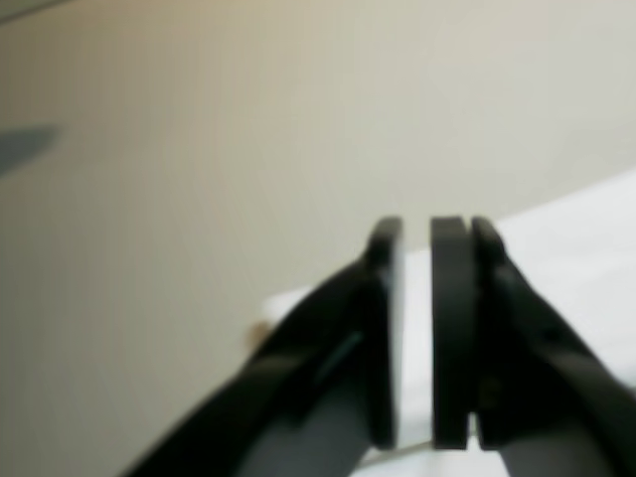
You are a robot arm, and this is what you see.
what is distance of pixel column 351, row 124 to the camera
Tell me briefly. It's roughly 31.3 cm from the lens.
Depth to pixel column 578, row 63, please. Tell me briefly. 28.5 cm, roughly.
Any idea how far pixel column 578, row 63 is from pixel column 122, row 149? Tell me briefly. Looks like 27.1 cm.
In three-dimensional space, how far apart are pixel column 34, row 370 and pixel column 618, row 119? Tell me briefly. Roughly 30.4 cm in a straight line.
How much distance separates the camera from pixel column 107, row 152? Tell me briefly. 36.7 cm, roughly.
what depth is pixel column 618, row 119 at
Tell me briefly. About 25.6 cm from the camera.
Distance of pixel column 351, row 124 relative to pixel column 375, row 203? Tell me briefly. Approximately 6.3 cm.
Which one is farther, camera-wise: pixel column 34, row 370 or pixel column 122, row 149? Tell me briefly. Probably pixel column 122, row 149.
